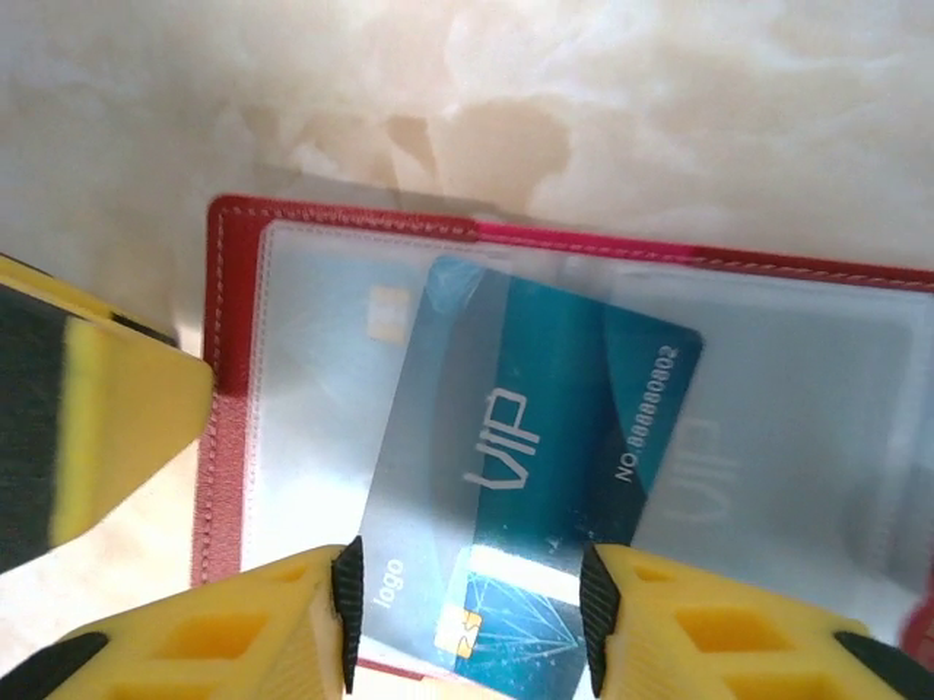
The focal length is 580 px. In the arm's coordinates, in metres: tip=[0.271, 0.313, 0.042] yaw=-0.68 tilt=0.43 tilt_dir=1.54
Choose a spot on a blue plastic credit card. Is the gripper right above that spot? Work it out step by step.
Blue plastic credit card: pixel (526, 423)
Spot straight below the gripper: (504, 513)
Gap right in the picture ≈ 0.004 m
Gap up in the picture ≈ 0.019 m
Picture right, in the arm's axes = (cos(yaw), sin(yaw)) = (cos(-0.68), sin(-0.68)) = (0.778, -0.629)
Picture up, in the arm's axes = (-sin(yaw), cos(yaw)) = (0.629, 0.778)
Move = gap right × picture right + gap up × picture up = 0.004 × (0.778, -0.629) + 0.019 × (0.629, 0.778) = (0.015, 0.012) m
New position = tip + move = (0.271, 0.313) + (0.015, 0.012) = (0.286, 0.325) m
Distance to move = √(0.015² + 0.012²) = 0.019 m
Lined up (within 0.02 m)? 0.019 < 0.02, so yes
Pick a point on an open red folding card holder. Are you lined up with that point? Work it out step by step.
Open red folding card holder: pixel (226, 439)
Spot straight below the gripper: (504, 513)
Gap right in the picture ≈ -0.065 m
Gap up in the picture ≈ 0.012 m
Picture right, in the arm's axes = (cos(yaw), sin(yaw)) = (cos(-0.68), sin(-0.68)) = (0.778, -0.629)
Picture up, in the arm's axes = (-sin(yaw), cos(yaw)) = (0.629, 0.778)
Move = gap right × picture right + gap up × picture up = -0.065 × (0.778, -0.629) + 0.012 × (0.629, 0.778) = (-0.043, 0.050) m
New position = tip + move = (0.271, 0.313) + (-0.043, 0.050) = (0.228, 0.363) m
Distance to move = √((-0.043)² + 0.050²) = 0.066 m
Lined up (within 0.02 m)? 0.066 ≥ 0.02, so no
